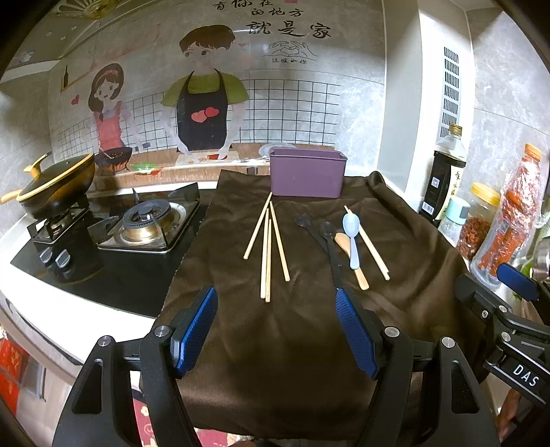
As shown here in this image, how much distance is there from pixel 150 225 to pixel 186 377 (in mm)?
301

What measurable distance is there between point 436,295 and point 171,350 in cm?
34.5

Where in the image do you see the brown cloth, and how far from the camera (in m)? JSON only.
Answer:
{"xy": [275, 361], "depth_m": 0.190}

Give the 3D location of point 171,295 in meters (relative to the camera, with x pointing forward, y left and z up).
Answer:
(0.244, 0.136, -0.082)

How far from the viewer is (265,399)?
15.3 centimetres

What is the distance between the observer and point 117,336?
0.629 ft

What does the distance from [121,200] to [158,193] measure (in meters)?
0.14

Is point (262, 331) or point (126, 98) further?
point (126, 98)

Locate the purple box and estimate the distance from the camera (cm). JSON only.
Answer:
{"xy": [307, 177], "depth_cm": 49.2}

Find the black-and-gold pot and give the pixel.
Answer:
(56,184)

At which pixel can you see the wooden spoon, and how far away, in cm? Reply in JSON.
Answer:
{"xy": [361, 280], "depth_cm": 28.6}

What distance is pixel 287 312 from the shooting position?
0.810 feet

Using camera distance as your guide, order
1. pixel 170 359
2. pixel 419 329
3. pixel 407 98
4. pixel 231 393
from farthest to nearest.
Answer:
pixel 407 98, pixel 419 329, pixel 231 393, pixel 170 359

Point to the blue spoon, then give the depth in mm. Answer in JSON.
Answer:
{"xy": [352, 240], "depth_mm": 363}

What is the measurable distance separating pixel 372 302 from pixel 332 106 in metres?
0.53

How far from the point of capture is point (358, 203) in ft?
1.61

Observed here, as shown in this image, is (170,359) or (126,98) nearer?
(170,359)

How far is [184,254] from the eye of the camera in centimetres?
33.5

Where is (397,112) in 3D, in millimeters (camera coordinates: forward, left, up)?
(440, -331, 325)

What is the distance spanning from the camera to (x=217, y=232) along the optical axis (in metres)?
0.38

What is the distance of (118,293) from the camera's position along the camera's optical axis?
0.819 ft

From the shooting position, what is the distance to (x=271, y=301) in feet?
0.86

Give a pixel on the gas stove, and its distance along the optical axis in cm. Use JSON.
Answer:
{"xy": [147, 223], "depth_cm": 36.0}
